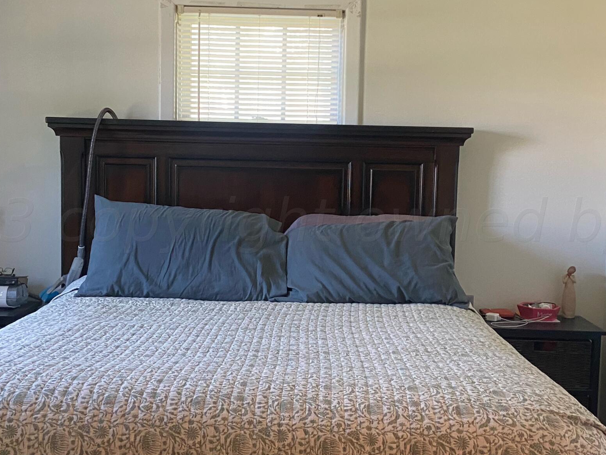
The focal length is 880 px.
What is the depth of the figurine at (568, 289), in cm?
354.2
